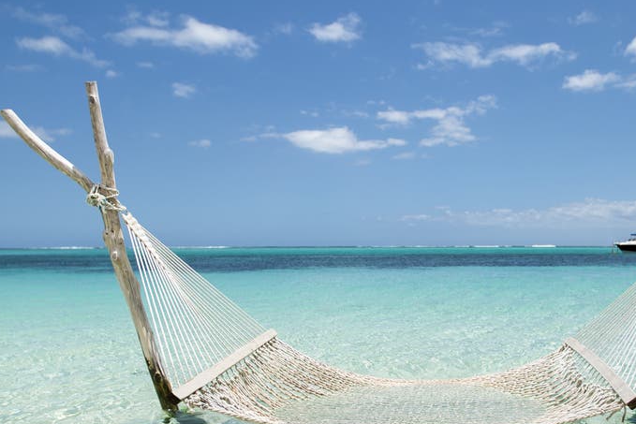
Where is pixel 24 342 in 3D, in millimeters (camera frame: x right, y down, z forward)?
(-4217, 2001, 9118)

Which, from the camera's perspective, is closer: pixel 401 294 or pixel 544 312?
pixel 544 312

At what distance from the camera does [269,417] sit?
383 cm

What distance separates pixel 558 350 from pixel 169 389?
3246 mm

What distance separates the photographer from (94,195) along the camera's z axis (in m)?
4.34

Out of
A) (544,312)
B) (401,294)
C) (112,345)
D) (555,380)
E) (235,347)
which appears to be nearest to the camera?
(555,380)

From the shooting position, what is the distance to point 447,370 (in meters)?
6.49

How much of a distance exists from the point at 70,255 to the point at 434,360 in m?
82.0

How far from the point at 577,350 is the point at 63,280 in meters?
22.9

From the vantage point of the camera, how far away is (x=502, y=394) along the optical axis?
14.9ft

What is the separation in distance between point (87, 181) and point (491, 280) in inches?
769

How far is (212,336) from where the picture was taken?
193 inches

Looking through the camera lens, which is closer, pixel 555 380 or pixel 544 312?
pixel 555 380

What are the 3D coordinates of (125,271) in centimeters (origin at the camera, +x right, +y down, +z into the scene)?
(-133, 47, 440)

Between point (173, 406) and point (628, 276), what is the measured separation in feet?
78.7

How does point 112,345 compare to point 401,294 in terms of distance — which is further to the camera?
point 401,294

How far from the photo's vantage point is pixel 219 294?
488 centimetres

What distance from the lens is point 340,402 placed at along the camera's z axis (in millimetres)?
4467

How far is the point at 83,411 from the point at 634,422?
474 cm

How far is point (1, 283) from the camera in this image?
22989mm

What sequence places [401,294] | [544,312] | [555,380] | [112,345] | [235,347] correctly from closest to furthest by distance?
1. [555,380]
2. [235,347]
3. [112,345]
4. [544,312]
5. [401,294]

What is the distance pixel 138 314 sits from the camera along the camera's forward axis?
4.52 m

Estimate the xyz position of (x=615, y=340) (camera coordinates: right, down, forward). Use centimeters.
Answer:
(228, 98, 409)
